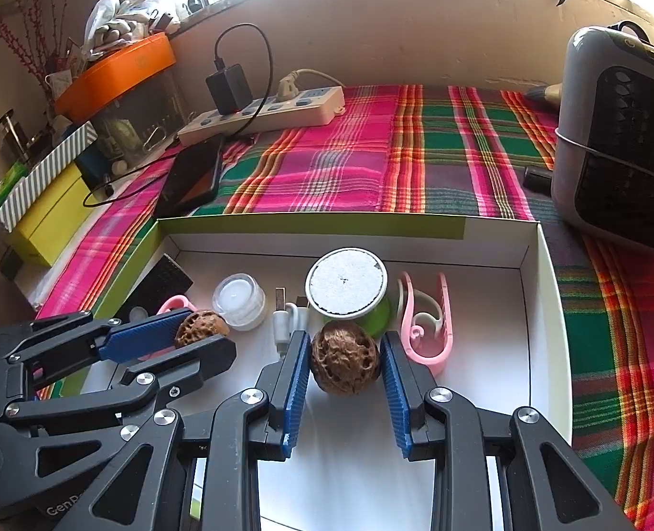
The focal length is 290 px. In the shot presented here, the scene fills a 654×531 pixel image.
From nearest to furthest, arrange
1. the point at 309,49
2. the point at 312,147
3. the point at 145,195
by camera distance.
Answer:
the point at 312,147, the point at 145,195, the point at 309,49

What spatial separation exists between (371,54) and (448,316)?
0.426m

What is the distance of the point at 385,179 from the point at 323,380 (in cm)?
15.7

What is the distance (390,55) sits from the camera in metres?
0.355

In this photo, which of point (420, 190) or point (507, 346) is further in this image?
point (420, 190)

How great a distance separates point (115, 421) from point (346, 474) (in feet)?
0.296

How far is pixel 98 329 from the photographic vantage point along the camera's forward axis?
0.369ft

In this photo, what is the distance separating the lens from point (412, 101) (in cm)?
31.2

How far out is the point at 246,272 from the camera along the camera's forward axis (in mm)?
181

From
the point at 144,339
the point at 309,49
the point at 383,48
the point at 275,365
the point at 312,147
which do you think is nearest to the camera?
the point at 275,365

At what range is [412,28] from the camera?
310 mm

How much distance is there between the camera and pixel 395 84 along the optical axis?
1.277 feet

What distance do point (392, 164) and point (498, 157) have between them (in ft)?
0.311

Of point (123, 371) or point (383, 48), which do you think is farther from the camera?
point (383, 48)

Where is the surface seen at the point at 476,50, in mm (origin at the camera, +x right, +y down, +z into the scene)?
(211, -314, 301)

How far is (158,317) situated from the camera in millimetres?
134

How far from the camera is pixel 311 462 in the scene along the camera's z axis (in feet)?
0.338

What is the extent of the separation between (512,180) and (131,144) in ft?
1.864

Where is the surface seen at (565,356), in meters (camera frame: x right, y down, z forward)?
(0.080, 0.031, 0.072)

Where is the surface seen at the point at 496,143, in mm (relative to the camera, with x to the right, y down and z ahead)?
(155, -114, 222)

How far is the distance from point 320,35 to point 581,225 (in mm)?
442

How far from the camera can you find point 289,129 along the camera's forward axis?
0.316 metres

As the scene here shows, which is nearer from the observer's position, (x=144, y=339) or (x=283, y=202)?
(x=144, y=339)
